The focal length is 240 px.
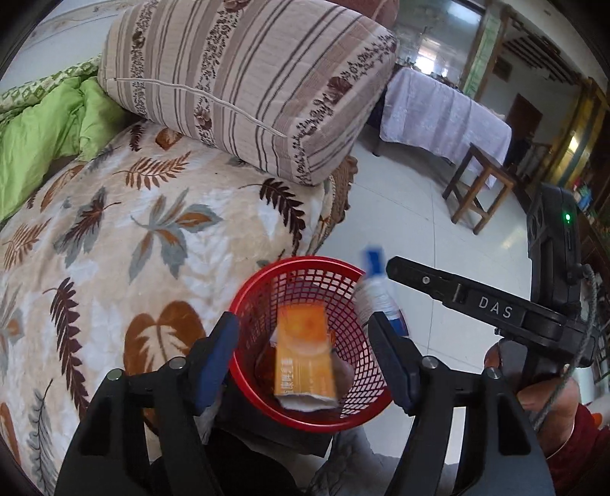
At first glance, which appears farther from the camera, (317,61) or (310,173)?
(310,173)

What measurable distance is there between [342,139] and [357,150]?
4.807ft

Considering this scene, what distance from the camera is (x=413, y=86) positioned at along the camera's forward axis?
45.77 inches

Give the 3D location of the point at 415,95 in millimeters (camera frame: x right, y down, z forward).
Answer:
(768, -1092, 1204)

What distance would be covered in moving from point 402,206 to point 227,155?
108.3 cm

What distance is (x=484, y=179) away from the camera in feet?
3.439

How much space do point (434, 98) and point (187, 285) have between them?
69.21 inches

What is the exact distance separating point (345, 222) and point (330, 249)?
197 millimetres

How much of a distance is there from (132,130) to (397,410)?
3.961ft

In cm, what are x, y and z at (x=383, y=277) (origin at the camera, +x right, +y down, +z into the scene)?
(6.2, 1.8, 17.6)

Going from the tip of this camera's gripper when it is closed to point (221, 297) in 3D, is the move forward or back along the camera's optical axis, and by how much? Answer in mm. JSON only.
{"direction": "forward", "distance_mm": 126}

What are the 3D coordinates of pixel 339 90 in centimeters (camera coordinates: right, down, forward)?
(4.9, -22.4, 26.3)

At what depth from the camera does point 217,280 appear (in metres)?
0.266

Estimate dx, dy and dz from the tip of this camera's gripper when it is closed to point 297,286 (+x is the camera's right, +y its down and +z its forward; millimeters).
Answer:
(-9, 10, 190)

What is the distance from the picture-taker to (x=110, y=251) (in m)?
0.244

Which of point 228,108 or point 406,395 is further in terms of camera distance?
point 228,108

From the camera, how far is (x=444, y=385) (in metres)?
0.060

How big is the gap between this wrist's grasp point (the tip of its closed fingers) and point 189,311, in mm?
165

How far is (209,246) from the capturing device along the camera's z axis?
28.9 cm

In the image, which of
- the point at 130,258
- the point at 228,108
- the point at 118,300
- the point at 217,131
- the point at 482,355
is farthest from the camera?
the point at 482,355

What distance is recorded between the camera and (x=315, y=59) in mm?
243

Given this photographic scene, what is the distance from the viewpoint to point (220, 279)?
0.877 ft

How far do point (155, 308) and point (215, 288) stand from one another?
7.7cm

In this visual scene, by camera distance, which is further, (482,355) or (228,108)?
(482,355)

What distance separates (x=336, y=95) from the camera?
0.877 ft

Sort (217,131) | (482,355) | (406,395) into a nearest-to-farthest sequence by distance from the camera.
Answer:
1. (406,395)
2. (217,131)
3. (482,355)

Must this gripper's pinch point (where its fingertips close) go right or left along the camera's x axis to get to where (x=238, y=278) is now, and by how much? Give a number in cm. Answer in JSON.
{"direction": "left", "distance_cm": 8.0}
